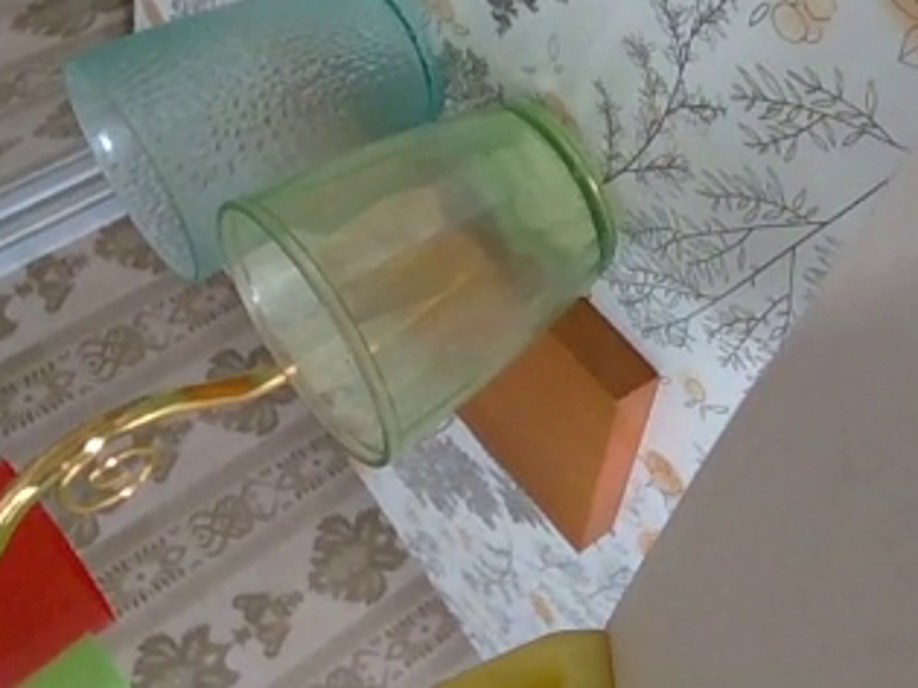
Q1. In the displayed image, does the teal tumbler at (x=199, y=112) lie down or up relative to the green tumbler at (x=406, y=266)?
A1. Up.

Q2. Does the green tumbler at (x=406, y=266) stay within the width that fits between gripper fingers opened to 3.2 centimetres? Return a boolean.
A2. False

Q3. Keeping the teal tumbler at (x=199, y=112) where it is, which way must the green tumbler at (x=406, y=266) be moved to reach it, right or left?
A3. Left.

